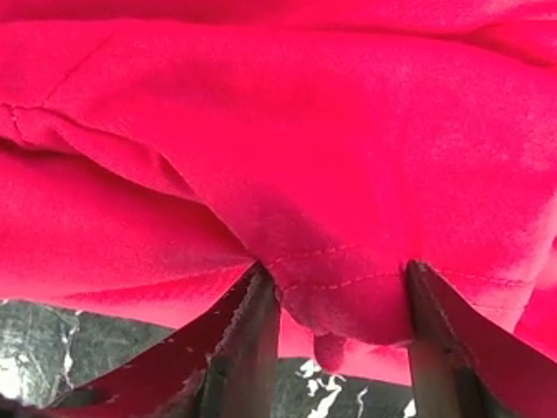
**Question:** Compared with the jaws, is the cloth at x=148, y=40 on the left or the right?
[1] left [2] right
**Answer:** 1

